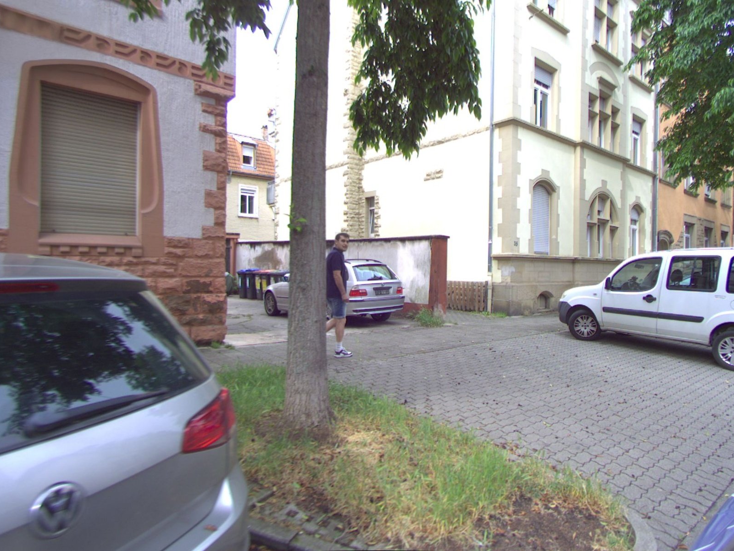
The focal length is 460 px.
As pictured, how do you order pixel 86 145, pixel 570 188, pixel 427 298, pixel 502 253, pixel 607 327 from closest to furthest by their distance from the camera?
pixel 86 145
pixel 607 327
pixel 427 298
pixel 502 253
pixel 570 188

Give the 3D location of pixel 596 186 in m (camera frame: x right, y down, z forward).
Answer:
(7.86, -2.92, 15.32)

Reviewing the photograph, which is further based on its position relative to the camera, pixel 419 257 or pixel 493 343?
pixel 419 257

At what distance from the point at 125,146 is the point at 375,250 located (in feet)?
22.7

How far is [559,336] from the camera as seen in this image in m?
9.06

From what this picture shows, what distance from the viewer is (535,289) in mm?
13296

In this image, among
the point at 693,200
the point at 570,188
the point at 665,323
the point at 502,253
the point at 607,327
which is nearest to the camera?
the point at 665,323

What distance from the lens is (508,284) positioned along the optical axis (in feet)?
41.5

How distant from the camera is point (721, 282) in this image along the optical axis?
679 centimetres

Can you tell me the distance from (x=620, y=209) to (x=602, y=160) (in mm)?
2182

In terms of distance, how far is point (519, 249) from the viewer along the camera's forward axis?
42.1 feet

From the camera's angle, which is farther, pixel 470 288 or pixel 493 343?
pixel 470 288

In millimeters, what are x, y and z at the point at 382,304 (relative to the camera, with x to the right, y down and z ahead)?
(353, 603, 9910)

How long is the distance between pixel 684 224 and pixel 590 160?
10.6m

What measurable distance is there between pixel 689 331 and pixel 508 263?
18.9 ft

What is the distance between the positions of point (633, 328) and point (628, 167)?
11.9 m

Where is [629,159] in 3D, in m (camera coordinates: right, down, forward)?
(9.86, -4.18, 16.77)

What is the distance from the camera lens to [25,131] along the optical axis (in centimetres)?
595

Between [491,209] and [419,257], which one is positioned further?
[491,209]

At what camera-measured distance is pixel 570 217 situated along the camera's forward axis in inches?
578

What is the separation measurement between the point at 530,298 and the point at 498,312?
1.08 meters

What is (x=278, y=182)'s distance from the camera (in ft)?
72.8

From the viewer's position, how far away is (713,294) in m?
6.92
